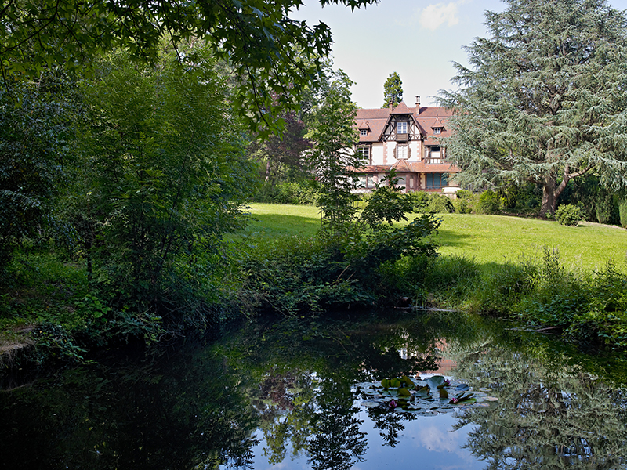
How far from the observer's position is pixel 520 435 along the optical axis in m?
3.89

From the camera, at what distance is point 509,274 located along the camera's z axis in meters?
9.41

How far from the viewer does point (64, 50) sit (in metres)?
5.11

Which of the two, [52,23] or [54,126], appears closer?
[52,23]

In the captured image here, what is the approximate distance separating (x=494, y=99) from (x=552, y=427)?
2655cm

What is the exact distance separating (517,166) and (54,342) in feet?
81.7

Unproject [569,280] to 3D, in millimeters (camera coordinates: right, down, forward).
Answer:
(4429, 780, 8328)

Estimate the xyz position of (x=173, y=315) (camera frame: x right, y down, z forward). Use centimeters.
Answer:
(-215, 124, 740)

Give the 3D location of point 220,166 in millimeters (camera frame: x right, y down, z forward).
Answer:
(-1311, -968, 6793)

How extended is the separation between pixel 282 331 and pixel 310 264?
6.81 feet

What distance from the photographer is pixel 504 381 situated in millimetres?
5262

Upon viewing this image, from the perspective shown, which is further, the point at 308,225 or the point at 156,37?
the point at 308,225

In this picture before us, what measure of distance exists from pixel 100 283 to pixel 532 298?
7.13 metres

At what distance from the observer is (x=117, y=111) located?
643 centimetres

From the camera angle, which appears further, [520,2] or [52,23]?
[520,2]

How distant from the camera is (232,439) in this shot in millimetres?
4043

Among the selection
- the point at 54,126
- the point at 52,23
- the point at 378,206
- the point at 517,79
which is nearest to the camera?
the point at 52,23

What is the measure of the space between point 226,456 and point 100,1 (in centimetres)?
395

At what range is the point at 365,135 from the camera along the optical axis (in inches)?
1753

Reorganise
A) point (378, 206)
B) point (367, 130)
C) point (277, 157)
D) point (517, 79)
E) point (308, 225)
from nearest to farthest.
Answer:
1. point (378, 206)
2. point (308, 225)
3. point (517, 79)
4. point (277, 157)
5. point (367, 130)

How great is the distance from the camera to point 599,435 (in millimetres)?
3891

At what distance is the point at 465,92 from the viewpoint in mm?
28797

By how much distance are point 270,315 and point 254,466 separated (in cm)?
578
